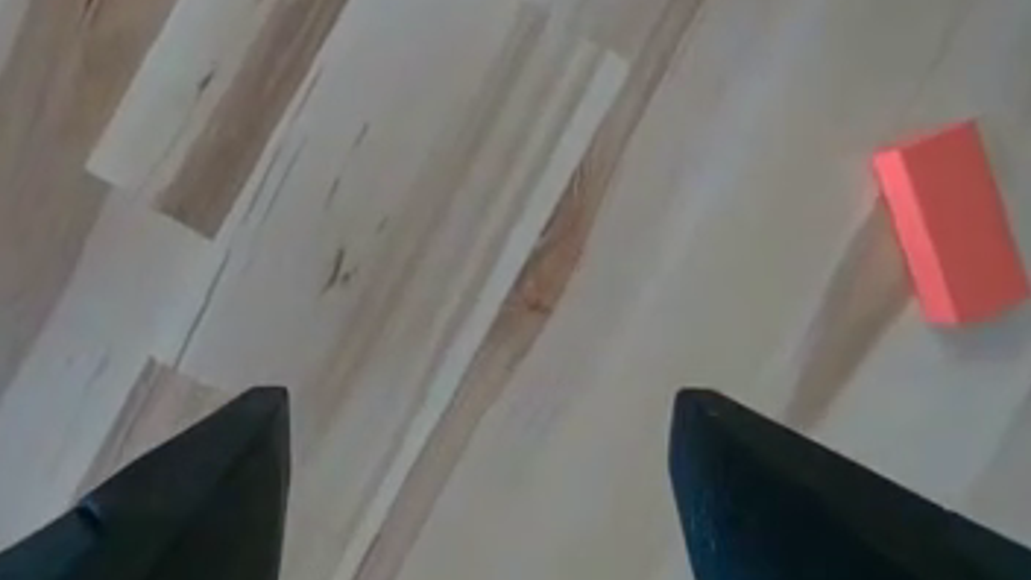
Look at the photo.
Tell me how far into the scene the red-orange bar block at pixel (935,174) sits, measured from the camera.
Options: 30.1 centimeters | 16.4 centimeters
30.1 centimeters
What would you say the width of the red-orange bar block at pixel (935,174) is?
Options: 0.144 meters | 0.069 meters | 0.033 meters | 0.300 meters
0.033 meters
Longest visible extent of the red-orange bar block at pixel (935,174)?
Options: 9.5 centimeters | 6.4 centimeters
6.4 centimeters
